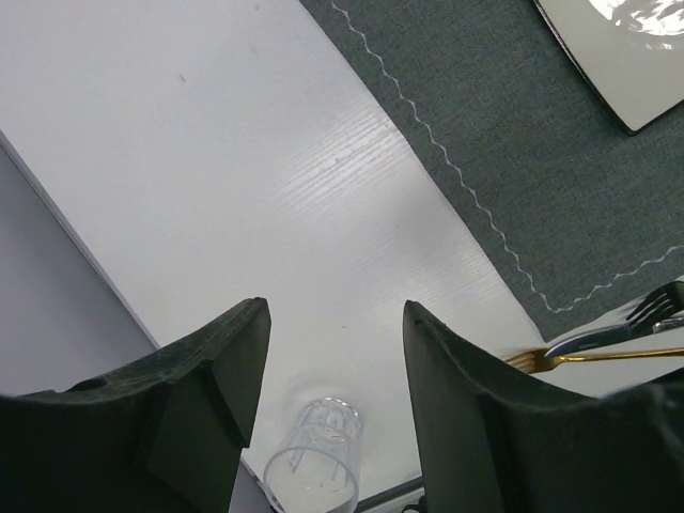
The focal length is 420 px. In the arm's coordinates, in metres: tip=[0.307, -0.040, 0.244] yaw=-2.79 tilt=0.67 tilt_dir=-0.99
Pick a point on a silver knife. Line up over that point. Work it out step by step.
Silver knife: pixel (602, 337)
Spot straight below the gripper: (390, 216)
Gap right in the picture ~ 0.189 m
Gap up in the picture ~ -0.100 m
Picture right, in the arm's axes = (cos(yaw), sin(yaw)) = (cos(-2.79), sin(-2.79)) = (-0.939, -0.344)
Picture up, in the arm's axes = (-sin(yaw), cos(yaw)) = (0.344, -0.939)
Move = gap right * picture right + gap up * picture up = 0.189 * (-0.939, -0.344) + (-0.100) * (0.344, -0.939) = (-0.212, 0.029) m
Goal = tip + move = (0.307, -0.040) + (-0.212, 0.029) = (0.095, -0.011) m
Distance to move = sqrt((-0.212)**2 + 0.029**2) = 0.214 m
Lined up before moving (within 0.02 m)? 0.214 >= 0.02, so no
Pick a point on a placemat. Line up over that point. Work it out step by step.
Placemat: pixel (571, 202)
Spot straight below the gripper: (390, 216)
Gap right in the picture ~ 0.149 m
Gap up in the picture ~ 0.016 m
Picture right, in the arm's axes = (cos(yaw), sin(yaw)) = (cos(-2.79), sin(-2.79)) = (-0.939, -0.344)
Picture up, in the arm's axes = (-sin(yaw), cos(yaw)) = (0.344, -0.939)
Move = gap right * picture right + gap up * picture up = 0.149 * (-0.939, -0.344) + 0.016 * (0.344, -0.939) = (-0.134, -0.066) m
Goal = tip + move = (0.307, -0.040) + (-0.134, -0.066) = (0.173, -0.106) m
Distance to move = sqrt((-0.134)**2 + (-0.066)**2) = 0.149 m
Lined up before moving (within 0.02 m)? 0.149 >= 0.02, so no
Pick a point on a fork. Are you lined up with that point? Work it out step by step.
Fork: pixel (664, 301)
Spot straight below the gripper: (390, 216)
Gap right in the picture ~ 0.231 m
Gap up in the picture ~ -0.064 m
Picture right, in the arm's axes = (cos(yaw), sin(yaw)) = (cos(-2.79), sin(-2.79)) = (-0.939, -0.344)
Picture up, in the arm's axes = (-sin(yaw), cos(yaw)) = (0.344, -0.939)
Move = gap right * picture right + gap up * picture up = 0.231 * (-0.939, -0.344) + (-0.064) * (0.344, -0.939) = (-0.239, -0.019) m
Goal = tip + move = (0.307, -0.040) + (-0.239, -0.019) = (0.068, -0.059) m
Distance to move = sqrt((-0.239)**2 + (-0.019)**2) = 0.240 m
Lined up (within 0.02 m)? 0.240 >= 0.02, so no
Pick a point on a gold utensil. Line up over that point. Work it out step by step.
Gold utensil: pixel (530, 362)
Spot straight below the gripper: (390, 216)
Gap right in the picture ~ 0.132 m
Gap up in the picture ~ -0.130 m
Picture right, in the arm's axes = (cos(yaw), sin(yaw)) = (cos(-2.79), sin(-2.79)) = (-0.939, -0.344)
Picture up, in the arm's axes = (-sin(yaw), cos(yaw)) = (0.344, -0.939)
Move = gap right * picture right + gap up * picture up = 0.132 * (-0.939, -0.344) + (-0.130) * (0.344, -0.939) = (-0.169, 0.077) m
Goal = tip + move = (0.307, -0.040) + (-0.169, 0.077) = (0.138, 0.037) m
Distance to move = sqrt((-0.169)**2 + 0.077**2) = 0.186 m
Lined up before moving (within 0.02 m)? 0.186 >= 0.02, so no
